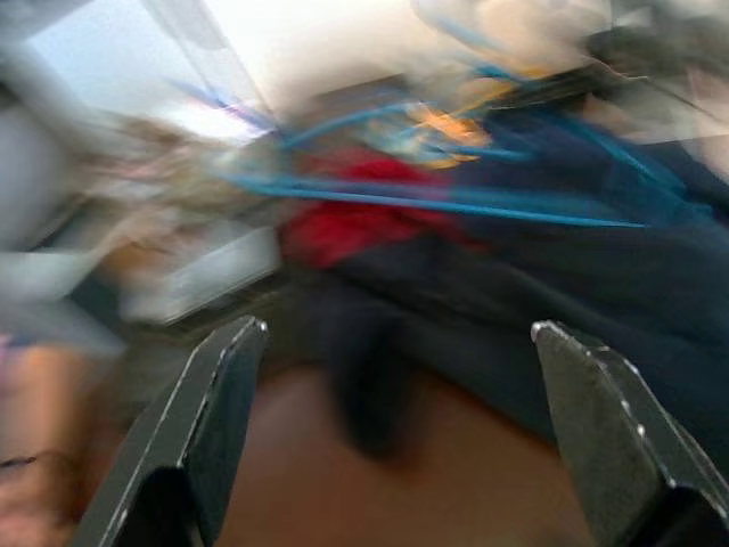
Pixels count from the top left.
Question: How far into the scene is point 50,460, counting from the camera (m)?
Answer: 0.478

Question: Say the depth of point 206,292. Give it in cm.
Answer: 53.0

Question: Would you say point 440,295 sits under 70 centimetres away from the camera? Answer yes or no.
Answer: Yes.

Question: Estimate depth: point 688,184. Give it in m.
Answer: 0.341

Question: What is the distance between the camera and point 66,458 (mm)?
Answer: 490

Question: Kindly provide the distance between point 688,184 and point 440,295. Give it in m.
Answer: 0.201

